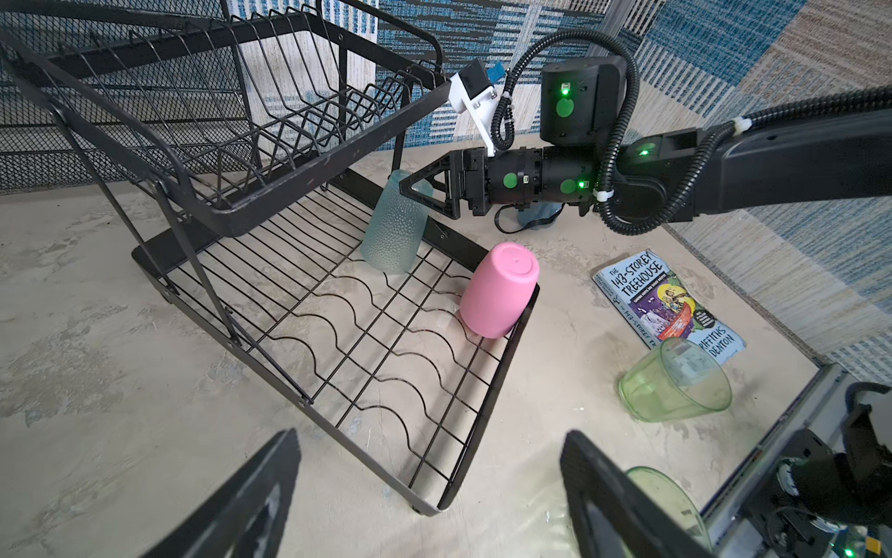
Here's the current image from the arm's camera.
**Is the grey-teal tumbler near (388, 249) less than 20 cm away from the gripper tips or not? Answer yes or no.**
no

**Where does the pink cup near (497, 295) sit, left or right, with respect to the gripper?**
right

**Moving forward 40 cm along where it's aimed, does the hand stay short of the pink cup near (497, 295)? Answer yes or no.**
no

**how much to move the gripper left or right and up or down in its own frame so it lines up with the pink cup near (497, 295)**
7.6 cm right and 9.8 cm down

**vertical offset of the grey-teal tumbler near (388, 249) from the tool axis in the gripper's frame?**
8.1 cm down

